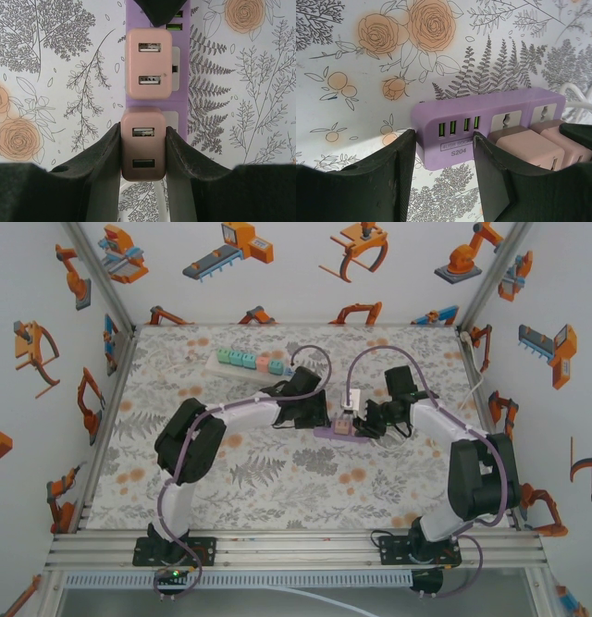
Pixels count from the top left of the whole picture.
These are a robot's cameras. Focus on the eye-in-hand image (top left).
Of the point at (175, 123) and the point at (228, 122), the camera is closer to the point at (175, 123).
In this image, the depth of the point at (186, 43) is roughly 6 in.
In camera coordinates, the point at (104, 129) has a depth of 8 in.
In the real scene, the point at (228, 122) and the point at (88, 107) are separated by 5 in, point to point.
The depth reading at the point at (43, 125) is 8 in.
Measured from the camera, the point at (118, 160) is 3 in away.
